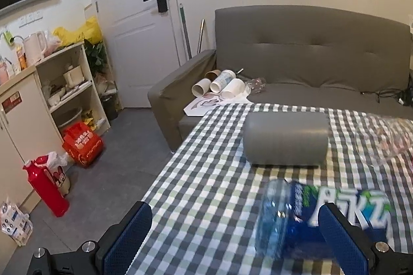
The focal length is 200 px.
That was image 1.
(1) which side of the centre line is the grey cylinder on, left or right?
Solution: Right.
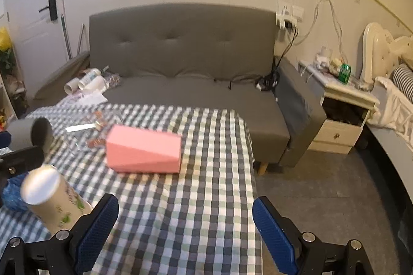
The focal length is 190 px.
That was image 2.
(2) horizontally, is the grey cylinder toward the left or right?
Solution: Left.
